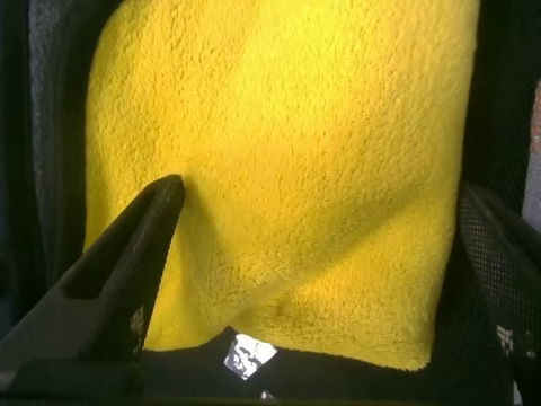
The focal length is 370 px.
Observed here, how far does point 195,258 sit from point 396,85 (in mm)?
83

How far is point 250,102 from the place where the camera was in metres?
0.112

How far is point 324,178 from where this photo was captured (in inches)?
4.16

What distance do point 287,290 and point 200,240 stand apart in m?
0.034

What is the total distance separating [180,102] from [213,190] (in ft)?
0.102

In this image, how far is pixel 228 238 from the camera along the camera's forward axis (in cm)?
11.9

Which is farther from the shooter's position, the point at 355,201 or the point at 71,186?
the point at 71,186

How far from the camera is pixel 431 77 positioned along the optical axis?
10.0cm

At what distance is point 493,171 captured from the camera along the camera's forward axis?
4.74 inches

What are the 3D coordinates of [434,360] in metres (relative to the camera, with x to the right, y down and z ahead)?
(0.065, 0.062, 0.140)

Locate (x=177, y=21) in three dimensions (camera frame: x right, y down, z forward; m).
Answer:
(-0.029, -0.057, 0.117)

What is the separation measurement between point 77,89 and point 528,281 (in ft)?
0.464

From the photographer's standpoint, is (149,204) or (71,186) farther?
(71,186)

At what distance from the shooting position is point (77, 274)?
0.080 m

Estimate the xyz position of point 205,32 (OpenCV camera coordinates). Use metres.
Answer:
(-0.020, -0.054, 0.116)

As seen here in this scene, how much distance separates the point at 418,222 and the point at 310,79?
5.3 centimetres

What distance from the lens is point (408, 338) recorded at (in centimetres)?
11.2

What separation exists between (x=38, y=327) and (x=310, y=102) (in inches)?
3.28

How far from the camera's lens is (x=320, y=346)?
12.1 cm

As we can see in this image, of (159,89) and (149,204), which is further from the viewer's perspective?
(159,89)

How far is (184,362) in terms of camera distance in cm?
19.6
